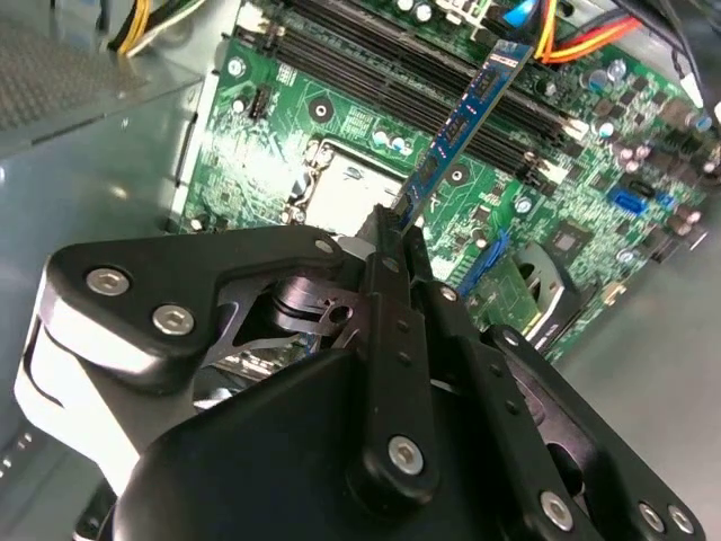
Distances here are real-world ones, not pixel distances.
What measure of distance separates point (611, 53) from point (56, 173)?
0.220 m

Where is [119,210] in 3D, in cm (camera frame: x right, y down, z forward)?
(-9.9, -2.4, 18.4)

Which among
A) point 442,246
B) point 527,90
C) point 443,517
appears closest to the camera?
point 443,517

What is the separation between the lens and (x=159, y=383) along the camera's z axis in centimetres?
7.1

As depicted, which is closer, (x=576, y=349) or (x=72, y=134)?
(x=72, y=134)

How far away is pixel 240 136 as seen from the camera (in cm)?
22.4

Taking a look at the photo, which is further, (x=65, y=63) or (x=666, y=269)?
(x=666, y=269)

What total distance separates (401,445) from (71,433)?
59mm

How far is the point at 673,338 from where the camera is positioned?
21.6cm

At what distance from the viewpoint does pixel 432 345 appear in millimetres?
113

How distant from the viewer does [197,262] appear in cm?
8.8

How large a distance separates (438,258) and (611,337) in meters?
0.109

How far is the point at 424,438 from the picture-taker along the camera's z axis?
0.229 ft

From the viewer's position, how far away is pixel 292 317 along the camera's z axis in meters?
0.113

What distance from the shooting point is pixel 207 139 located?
0.738ft

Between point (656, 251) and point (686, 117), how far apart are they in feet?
0.221

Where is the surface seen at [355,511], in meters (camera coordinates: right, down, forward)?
(-0.001, 0.034, 0.062)

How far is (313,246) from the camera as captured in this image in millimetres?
117

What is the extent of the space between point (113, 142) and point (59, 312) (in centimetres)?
10.7

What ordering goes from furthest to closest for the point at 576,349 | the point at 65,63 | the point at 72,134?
the point at 576,349, the point at 65,63, the point at 72,134

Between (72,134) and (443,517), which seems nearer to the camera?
(443,517)

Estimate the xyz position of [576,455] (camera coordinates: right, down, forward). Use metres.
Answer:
(0.048, 0.042, 0.098)

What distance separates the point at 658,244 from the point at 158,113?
0.247m
